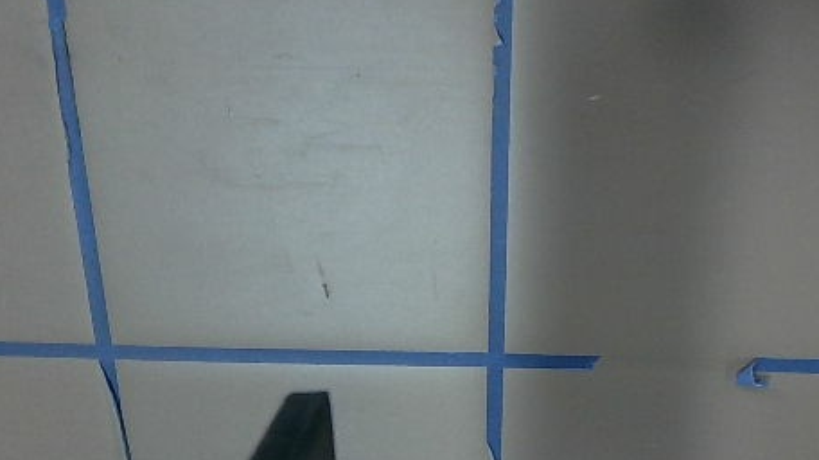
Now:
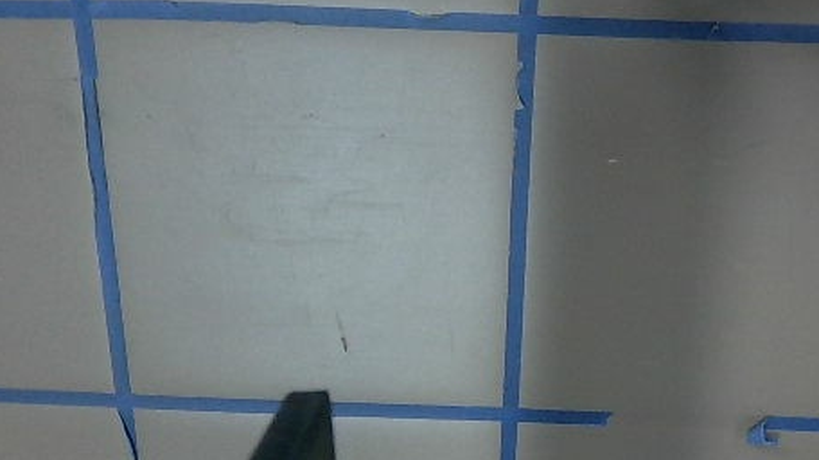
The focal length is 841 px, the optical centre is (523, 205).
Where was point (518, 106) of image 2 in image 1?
[496, 42]
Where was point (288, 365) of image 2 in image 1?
[270, 314]
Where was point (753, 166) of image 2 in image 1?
[738, 100]
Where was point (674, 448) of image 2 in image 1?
[663, 392]
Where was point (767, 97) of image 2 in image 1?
[752, 29]
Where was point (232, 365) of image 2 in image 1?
[213, 314]
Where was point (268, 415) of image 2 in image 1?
[251, 365]
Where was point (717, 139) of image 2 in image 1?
[701, 73]
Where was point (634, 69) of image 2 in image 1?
[615, 1]
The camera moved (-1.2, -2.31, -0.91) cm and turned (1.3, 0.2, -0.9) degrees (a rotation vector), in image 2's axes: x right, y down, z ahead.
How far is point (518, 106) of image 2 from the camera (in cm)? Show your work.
Match in image 1: (496, 42)
Lens distortion: small
Without the rotation = (496, 42) rotated by (-1.3, -0.2, 0.9) degrees = (496, 61)
Disparity in y = 61 - 106 = -45 px
Pixels from centre = 61 - 205 = -144 px
Depth = (focal length · move down - pixels from centre · move ahead) / disparity = (841 · (-2.31) - (-144) · (-0.91)) / (-45) = (-1942.71 - 131.04) / (-45) = -2073.75 / (-45) = 46.1 cm
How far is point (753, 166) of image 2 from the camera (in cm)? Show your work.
Match in image 1: (738, 100)
Lens distortion: small
Without the rotation = (738, 100) rotated by (-1.3, -0.2, 0.9) degrees = (736, 123)
Disparity in y = 123 - 166 = -43 px
Pixels from centre = 123 - 205 = -82 px
Depth = (focal length · move down - pixels from centre · move ahead) / disparity = (841 · (-2.31) - (-82) · (-0.91)) / (-43) = (-1942.71 - 74.62) / (-43) = -2017.33 / (-43) = 46.9 cm
